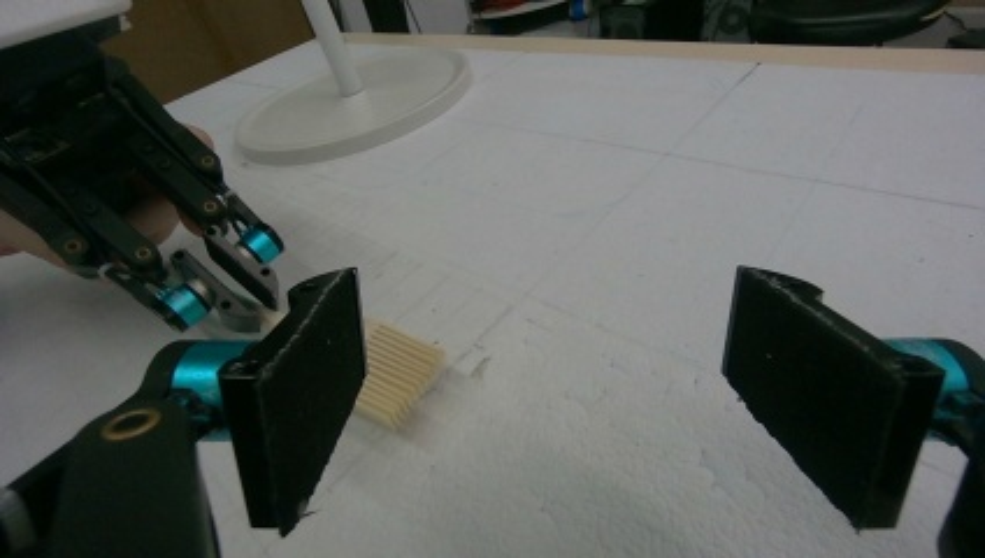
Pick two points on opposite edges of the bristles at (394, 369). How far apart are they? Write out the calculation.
Actual span ≈ 3.1 cm
Edge pixels: (375, 419), (409, 335)
Apparent span = √((409 - 375)² + (419 - 335)²) = 91 px
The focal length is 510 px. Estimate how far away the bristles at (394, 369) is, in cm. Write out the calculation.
Distance = focal length × actual span / apparent span = 510 × 3.1 / 91 = 17.4 cm
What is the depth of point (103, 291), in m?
0.29
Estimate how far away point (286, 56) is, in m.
0.66
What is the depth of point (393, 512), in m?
0.15
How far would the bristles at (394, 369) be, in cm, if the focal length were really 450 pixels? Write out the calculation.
Distance = focal length × actual span / apparent span = 450 × 3.1 / 91 = 15.3 cm
